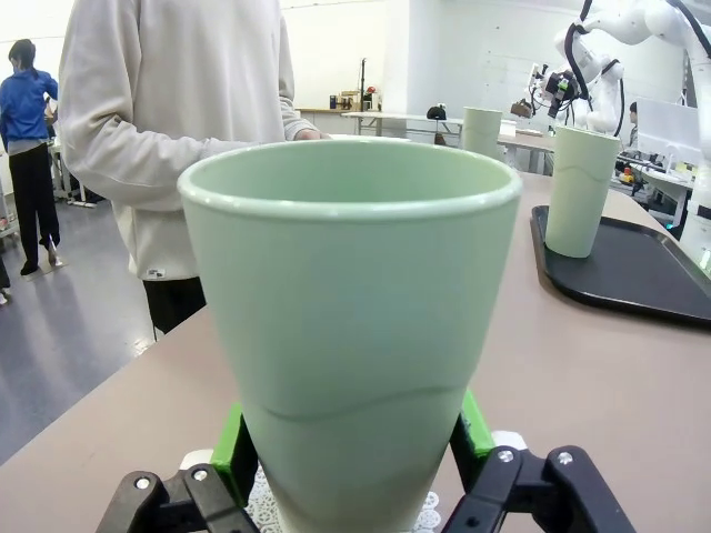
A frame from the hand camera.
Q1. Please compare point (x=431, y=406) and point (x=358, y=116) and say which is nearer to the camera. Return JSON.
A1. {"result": "point (x=431, y=406)"}

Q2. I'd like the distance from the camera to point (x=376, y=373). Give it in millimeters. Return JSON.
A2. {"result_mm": 69}

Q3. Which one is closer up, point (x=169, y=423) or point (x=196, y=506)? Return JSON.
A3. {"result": "point (x=196, y=506)"}

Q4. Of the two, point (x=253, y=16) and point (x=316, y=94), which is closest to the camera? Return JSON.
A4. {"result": "point (x=253, y=16)"}

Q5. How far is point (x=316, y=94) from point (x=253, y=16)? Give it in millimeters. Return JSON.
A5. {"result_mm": 4680}

